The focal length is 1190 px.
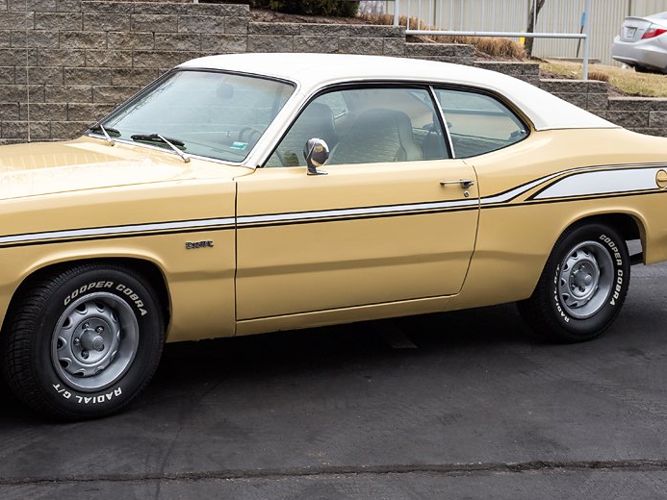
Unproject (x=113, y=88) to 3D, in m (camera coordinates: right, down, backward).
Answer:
(-2.27, -1.66, -12.11)

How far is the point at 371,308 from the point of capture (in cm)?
588

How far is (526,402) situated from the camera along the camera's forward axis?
5.73 metres

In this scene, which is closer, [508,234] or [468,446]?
[468,446]

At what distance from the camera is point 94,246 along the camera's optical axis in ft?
16.2

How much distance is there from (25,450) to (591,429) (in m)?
2.46

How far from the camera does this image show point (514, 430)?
5.33 metres

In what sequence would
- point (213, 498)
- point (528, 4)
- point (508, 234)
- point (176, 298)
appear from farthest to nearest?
point (528, 4) → point (508, 234) → point (176, 298) → point (213, 498)

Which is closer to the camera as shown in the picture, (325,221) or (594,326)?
(325,221)

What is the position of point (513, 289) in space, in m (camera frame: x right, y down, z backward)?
(0.96, 0.21, -6.41)

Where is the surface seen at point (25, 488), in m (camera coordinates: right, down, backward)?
(-1.15, 0.89, -4.40)

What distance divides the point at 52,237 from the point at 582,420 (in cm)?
251

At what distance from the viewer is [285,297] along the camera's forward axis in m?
5.56

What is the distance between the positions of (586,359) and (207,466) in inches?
104

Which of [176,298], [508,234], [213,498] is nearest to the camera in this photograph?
[213,498]

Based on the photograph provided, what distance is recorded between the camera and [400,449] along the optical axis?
5.02 meters

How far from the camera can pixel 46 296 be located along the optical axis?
4.84 m

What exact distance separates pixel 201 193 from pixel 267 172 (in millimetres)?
383

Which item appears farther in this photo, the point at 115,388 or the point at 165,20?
the point at 165,20

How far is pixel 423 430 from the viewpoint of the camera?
17.3 ft

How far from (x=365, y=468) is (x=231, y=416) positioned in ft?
2.66

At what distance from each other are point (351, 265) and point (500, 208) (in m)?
0.96

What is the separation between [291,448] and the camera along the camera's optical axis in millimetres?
4960
